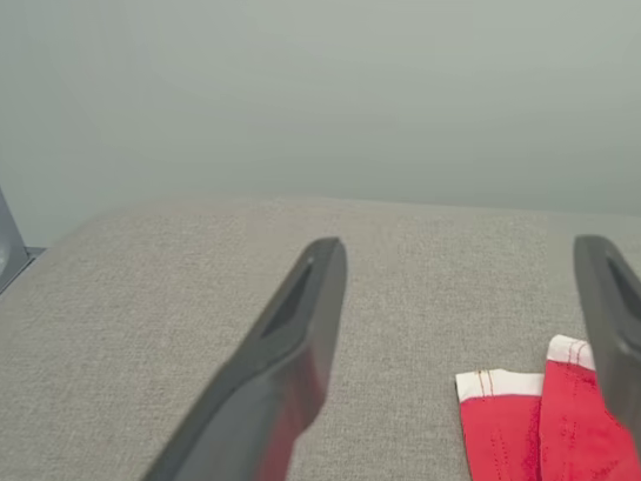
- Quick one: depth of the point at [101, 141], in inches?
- 30.3 in
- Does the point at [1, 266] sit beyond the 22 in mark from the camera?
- yes
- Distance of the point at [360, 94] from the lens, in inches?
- 26.6 in
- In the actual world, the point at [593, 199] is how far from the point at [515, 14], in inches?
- 10.8 in
